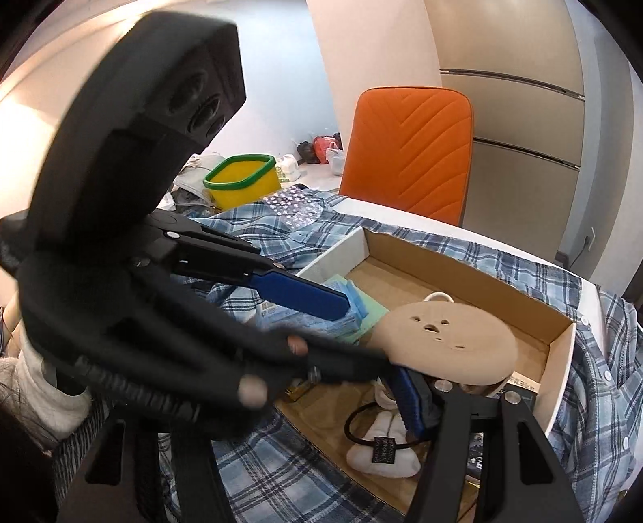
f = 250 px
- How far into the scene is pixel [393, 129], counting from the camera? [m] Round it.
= 0.51
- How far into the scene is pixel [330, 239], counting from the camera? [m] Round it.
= 0.33
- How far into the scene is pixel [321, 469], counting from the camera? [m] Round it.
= 0.13
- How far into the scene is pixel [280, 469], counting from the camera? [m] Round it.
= 0.14
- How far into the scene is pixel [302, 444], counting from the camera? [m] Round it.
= 0.15
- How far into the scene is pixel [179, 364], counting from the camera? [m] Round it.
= 0.05
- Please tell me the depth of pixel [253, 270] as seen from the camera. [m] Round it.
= 0.13
